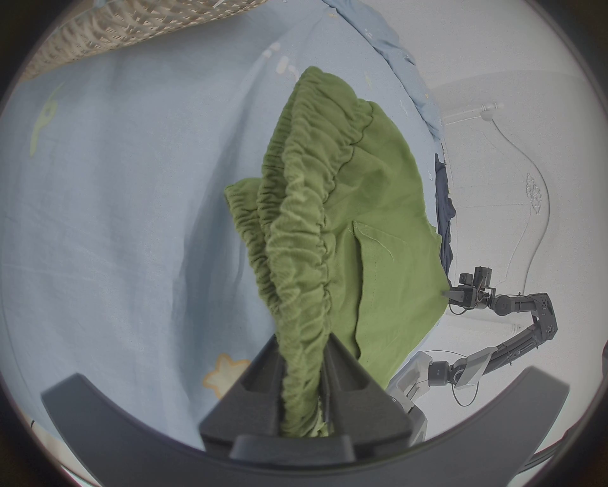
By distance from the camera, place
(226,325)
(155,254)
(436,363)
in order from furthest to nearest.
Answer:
1. (436,363)
2. (226,325)
3. (155,254)

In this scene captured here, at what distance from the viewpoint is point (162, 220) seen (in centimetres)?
6.5

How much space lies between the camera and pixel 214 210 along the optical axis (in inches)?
3.20

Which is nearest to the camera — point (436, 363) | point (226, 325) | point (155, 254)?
point (155, 254)

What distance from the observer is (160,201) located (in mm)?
64

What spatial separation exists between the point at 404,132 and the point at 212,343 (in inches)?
18.60

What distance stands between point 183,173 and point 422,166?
0.53 metres

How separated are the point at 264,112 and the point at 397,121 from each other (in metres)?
0.33

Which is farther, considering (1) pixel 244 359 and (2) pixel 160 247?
(1) pixel 244 359

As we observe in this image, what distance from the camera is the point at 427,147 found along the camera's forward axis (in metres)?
0.48

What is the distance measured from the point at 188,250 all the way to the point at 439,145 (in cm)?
126.9

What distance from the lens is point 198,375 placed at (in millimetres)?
71

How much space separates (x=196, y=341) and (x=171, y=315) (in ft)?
0.07

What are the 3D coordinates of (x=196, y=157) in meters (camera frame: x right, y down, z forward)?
(-0.058, -0.047, 0.073)

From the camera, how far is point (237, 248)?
3.54 inches

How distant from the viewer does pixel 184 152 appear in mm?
69

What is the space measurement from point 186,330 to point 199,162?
3.59 inches

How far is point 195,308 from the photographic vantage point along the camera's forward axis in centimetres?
7.4

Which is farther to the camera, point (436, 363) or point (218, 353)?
point (436, 363)

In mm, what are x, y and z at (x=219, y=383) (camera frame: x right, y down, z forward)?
(-55, 90, 78)

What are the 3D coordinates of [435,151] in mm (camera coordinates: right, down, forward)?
(645, -455, 601)

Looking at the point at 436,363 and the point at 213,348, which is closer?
the point at 213,348

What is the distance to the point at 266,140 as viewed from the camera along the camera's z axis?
98 millimetres
